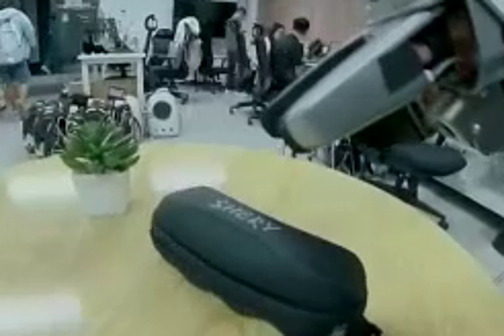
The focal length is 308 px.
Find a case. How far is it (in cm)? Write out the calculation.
Location: (257, 263)
Endpoints: (276, 328), (318, 236)
Span in pixels = sqrt((318 - 276)**2 + (328 - 236)**2) = 101 px
Actual span ~ 5.6 cm
Distance = focal length * actual span / span in pixels = 308 * 5.6 / 101 = 17.1 cm
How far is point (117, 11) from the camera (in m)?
4.207
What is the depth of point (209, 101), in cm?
436.4
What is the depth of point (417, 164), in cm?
148.8
